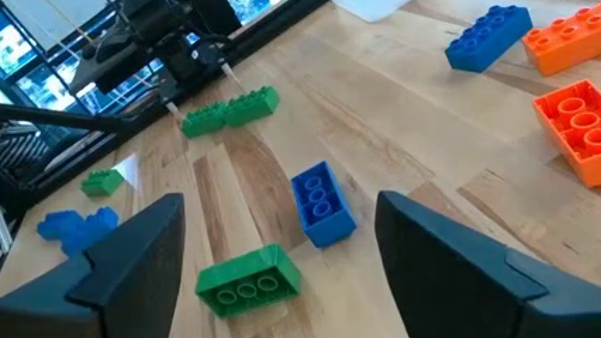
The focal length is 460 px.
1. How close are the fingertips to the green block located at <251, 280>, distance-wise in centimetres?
20.5
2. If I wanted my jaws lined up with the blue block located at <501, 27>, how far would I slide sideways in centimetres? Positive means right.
+20.2
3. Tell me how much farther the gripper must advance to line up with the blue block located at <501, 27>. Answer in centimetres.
28.6
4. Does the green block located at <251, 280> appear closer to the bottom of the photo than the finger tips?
yes
